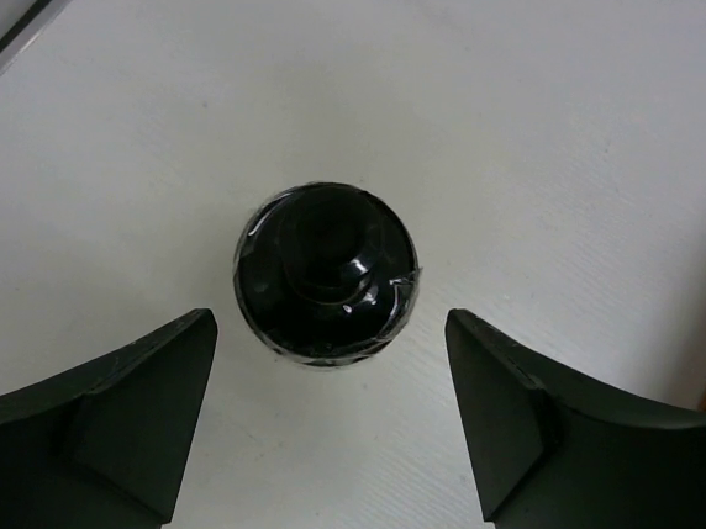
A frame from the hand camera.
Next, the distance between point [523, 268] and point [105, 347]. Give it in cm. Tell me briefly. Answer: The distance of point [523, 268] from point [105, 347] is about 22.3cm.
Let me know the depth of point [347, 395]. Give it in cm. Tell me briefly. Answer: Along the camera's viewing axis, point [347, 395] is 24.4cm out.
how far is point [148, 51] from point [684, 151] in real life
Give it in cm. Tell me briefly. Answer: Taking depth into account, point [684, 151] and point [148, 51] are 31.6cm apart.
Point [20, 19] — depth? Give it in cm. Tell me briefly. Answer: The z-distance from the camera to point [20, 19] is 27.3cm.
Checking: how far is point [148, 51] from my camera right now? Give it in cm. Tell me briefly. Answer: Point [148, 51] appears at a camera distance of 26.8cm.
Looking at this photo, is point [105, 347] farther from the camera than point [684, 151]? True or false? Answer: false
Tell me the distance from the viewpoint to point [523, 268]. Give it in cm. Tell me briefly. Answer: The distance from the camera to point [523, 268] is 26.4cm.
